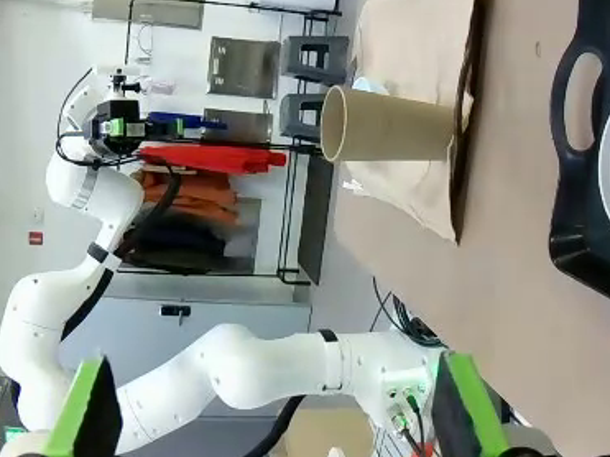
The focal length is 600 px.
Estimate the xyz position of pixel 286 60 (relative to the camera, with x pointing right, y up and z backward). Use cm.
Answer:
(-11.9, 117.4, -404.4)

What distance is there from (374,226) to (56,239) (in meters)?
4.07

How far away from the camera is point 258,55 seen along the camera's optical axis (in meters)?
4.37

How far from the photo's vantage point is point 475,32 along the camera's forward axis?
65.8 centimetres

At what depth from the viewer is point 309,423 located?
10.146 ft

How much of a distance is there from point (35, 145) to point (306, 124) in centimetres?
211.2

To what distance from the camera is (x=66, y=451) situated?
0.327 ft

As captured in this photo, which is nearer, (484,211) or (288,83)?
(484,211)

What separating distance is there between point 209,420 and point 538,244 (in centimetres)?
447.8

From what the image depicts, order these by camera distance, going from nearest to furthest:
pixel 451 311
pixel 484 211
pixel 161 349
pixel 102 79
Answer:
1. pixel 484 211
2. pixel 451 311
3. pixel 102 79
4. pixel 161 349

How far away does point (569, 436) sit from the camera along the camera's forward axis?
476 millimetres

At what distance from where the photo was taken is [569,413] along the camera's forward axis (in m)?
0.48

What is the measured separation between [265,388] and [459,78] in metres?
0.58

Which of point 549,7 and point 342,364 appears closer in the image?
point 549,7

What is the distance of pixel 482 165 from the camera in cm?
65.8

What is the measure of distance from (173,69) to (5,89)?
52.42 inches

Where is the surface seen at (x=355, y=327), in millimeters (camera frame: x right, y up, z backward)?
(304, -588, -3490)

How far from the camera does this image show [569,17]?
0.50 m

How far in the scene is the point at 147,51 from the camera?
166.47 inches

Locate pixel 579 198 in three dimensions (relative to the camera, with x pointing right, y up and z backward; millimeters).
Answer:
(238, 25, -479)

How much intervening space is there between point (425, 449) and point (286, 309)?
11.296 ft

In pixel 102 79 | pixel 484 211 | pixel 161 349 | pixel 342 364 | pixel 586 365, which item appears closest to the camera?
pixel 586 365
